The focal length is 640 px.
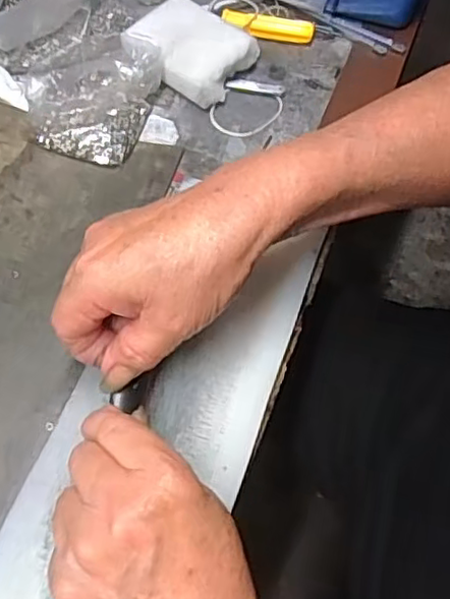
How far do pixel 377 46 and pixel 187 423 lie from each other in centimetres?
30.7

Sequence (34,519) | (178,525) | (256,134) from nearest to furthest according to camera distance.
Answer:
(178,525) → (34,519) → (256,134)

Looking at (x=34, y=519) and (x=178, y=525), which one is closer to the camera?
(x=178, y=525)

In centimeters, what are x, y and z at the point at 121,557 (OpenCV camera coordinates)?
(-3.9, 9.4, 24.9)

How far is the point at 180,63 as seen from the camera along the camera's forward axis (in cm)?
42.5

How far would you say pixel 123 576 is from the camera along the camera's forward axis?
252 mm

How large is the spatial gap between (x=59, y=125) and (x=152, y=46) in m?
0.08

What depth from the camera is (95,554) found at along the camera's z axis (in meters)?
0.25

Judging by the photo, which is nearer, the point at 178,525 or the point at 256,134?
the point at 178,525

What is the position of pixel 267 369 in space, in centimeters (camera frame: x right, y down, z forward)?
(2.1, 3.5, 35.1)

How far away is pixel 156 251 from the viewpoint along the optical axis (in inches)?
10.41

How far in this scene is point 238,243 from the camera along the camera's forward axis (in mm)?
268

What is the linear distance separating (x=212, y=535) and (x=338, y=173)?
158mm

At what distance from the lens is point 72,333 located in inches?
11.30

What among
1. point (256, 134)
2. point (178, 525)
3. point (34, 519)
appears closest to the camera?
point (178, 525)

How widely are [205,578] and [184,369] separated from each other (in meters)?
0.11

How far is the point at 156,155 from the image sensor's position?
412 mm

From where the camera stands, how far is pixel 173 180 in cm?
40.4

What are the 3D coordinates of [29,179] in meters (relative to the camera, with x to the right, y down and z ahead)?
(-0.127, -0.078, 0.397)

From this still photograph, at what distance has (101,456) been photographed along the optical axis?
275mm

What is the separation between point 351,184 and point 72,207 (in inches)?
7.17
